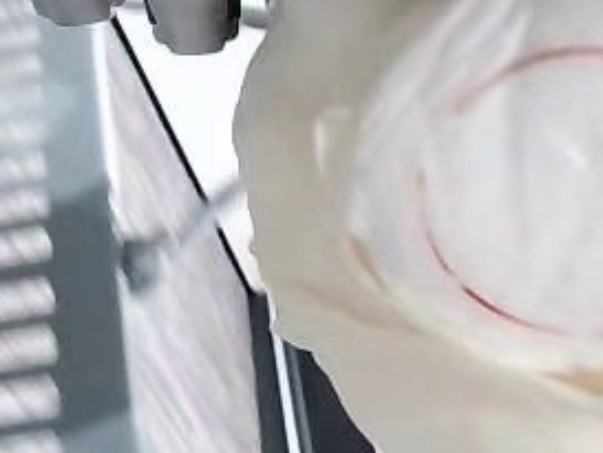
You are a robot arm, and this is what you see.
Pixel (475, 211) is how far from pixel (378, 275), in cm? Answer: Approximately 1.6 cm
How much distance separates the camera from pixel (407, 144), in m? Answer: Approximately 0.079 m
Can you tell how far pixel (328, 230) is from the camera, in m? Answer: Approximately 0.091 m
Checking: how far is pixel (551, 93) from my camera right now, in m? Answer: Approximately 0.074 m
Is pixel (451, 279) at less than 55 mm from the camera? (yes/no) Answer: No
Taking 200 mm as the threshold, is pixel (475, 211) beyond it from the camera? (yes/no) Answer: No
